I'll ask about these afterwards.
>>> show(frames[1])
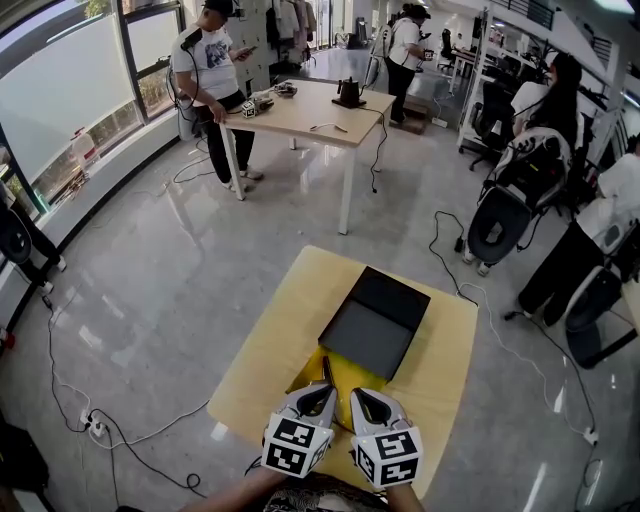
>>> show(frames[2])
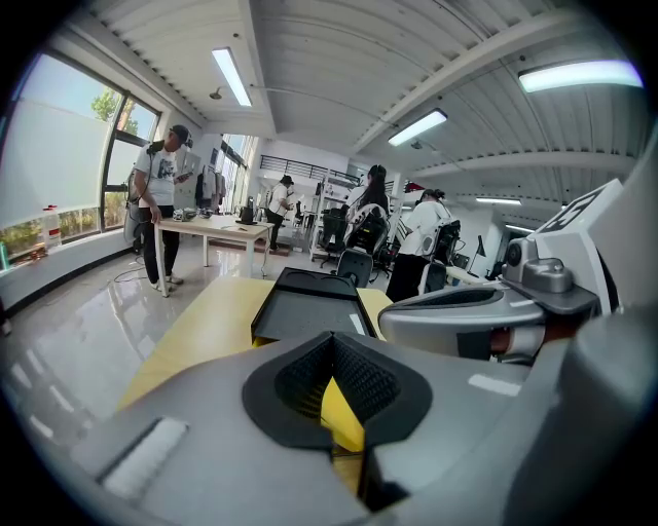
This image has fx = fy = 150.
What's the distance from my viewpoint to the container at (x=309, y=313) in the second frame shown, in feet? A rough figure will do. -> 1 foot
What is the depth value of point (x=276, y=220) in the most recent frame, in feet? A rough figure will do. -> 10 feet
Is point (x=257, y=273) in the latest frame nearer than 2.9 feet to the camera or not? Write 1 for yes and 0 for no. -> 0
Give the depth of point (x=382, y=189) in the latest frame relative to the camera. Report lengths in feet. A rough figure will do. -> 5 feet
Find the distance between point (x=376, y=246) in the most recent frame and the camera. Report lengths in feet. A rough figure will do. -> 5 feet
